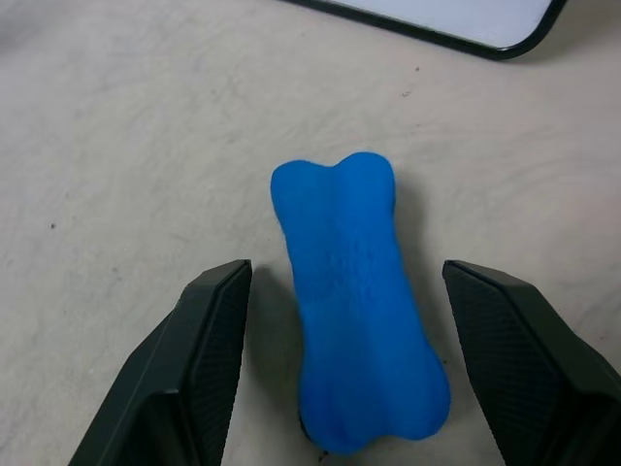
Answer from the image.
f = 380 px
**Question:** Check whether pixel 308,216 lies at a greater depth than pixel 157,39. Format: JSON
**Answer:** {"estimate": false}

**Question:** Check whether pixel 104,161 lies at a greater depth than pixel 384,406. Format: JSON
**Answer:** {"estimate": true}

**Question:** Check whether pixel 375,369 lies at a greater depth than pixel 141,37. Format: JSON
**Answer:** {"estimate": false}

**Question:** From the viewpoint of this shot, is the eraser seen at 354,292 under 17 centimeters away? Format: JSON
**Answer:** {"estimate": true}

